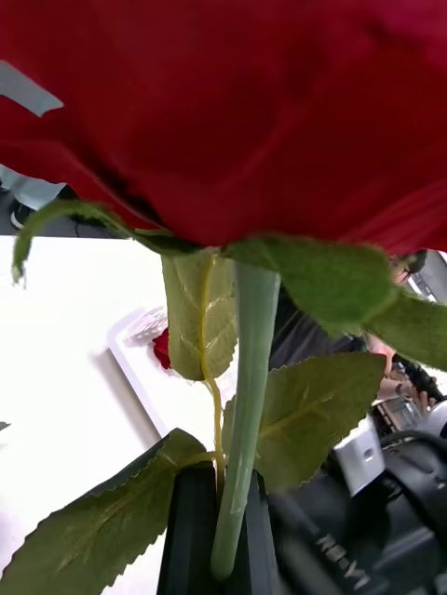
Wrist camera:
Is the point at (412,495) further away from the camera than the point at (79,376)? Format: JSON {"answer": false}
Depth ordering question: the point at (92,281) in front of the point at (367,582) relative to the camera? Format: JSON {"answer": false}
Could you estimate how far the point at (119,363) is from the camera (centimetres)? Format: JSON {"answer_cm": 60.8}
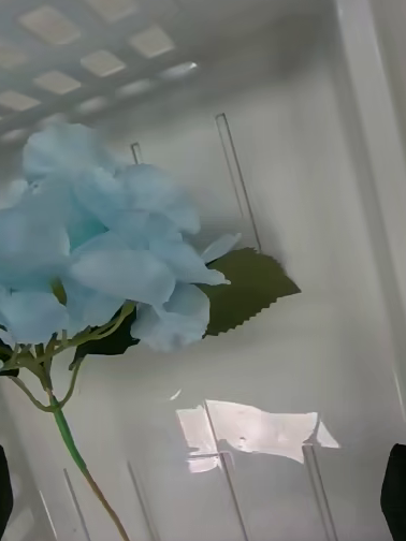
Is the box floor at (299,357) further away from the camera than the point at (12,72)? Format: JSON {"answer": true}
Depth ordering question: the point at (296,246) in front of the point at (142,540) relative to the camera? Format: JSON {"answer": true}
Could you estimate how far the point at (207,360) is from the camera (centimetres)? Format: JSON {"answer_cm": 24.0}
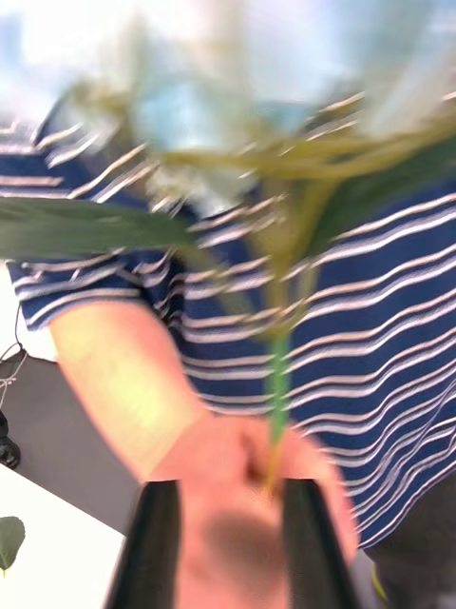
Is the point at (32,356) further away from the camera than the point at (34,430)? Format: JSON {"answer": true}
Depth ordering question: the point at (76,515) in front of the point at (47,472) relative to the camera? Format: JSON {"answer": true}
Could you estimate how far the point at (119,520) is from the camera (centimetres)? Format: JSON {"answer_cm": 123.7}
